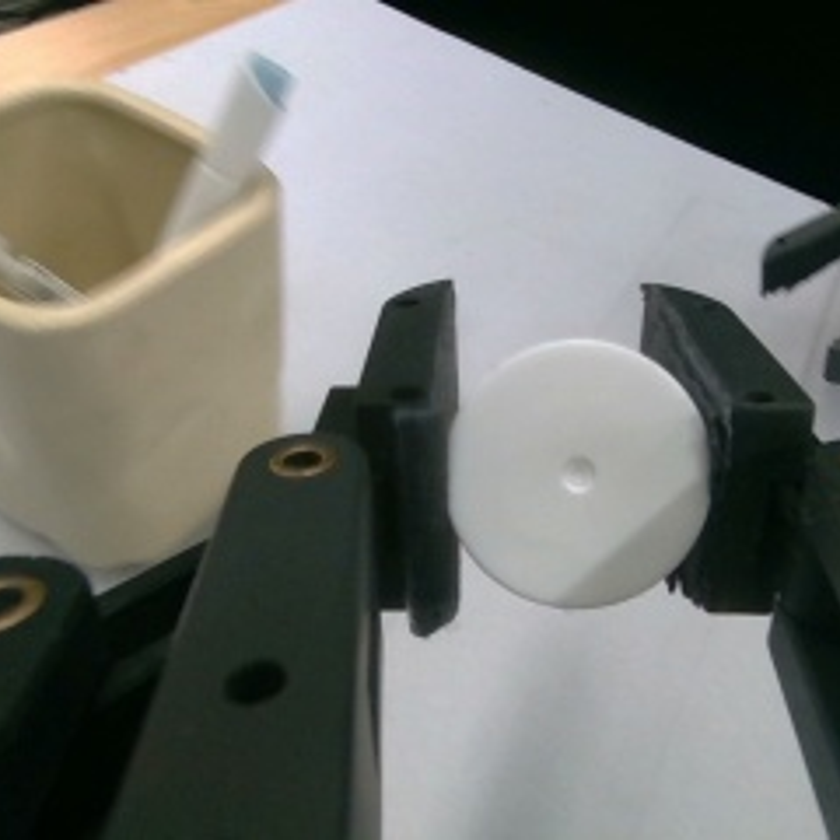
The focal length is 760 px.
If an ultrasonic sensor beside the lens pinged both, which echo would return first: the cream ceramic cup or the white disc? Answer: the white disc
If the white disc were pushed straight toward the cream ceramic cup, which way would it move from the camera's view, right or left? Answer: left
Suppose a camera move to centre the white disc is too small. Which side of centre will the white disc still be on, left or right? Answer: right
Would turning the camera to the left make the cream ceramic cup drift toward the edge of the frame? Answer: no
